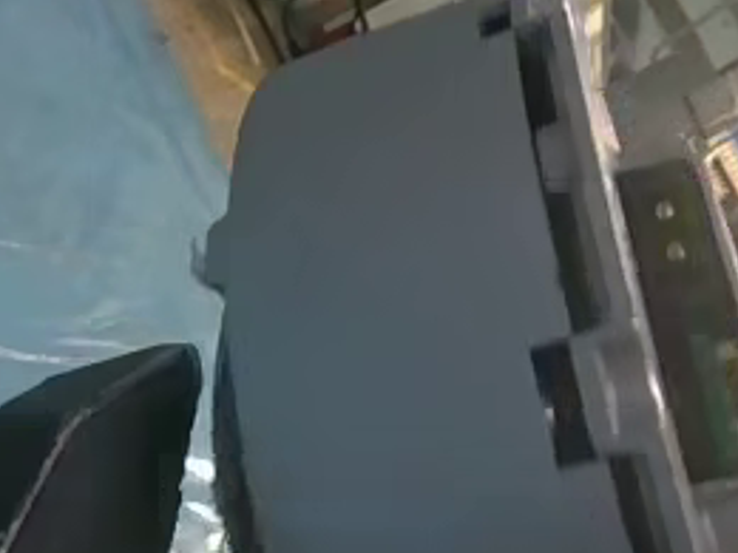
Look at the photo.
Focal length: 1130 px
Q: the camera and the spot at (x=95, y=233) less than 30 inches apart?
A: Yes.
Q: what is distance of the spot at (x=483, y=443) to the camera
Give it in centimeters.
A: 7.8
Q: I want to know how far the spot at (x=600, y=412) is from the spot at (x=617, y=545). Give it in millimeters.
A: 9
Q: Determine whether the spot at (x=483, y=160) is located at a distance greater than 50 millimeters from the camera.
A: Yes.
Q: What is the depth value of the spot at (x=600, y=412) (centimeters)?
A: 7.7
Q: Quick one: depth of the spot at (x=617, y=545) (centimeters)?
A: 7.4
